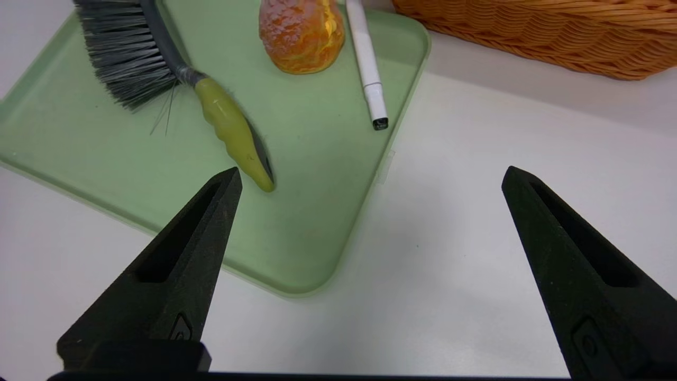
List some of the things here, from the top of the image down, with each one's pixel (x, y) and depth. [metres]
1. brown wicker basket: [632, 39], 0.230 m
2. green handled brush: [131, 50], 0.304 m
3. white marker: [371, 79], 0.288 m
4. green tray: [60, 128], 0.334 m

